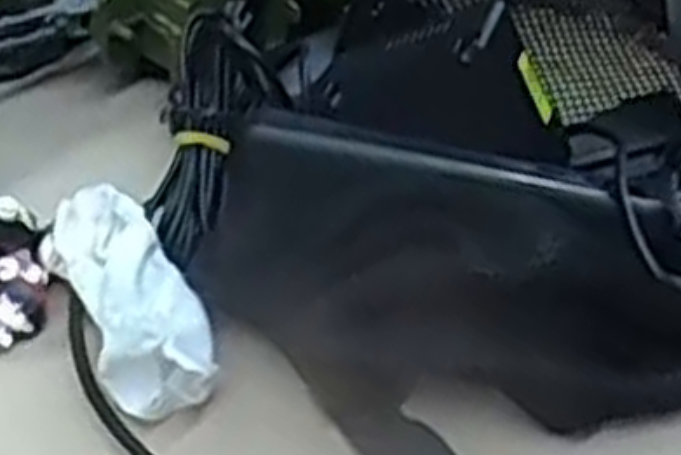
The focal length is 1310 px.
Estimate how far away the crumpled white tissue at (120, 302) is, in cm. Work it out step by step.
Edge pixels: (79, 189), (185, 410)
Physical size ~ 8.8 cm
Size in pixels = sqrt((185 - 79)**2 + (410 - 189)**2) = 245 px
Depth = focal length * physical size / size in pixels = 1310 * 8.8 / 245 = 47.1 cm
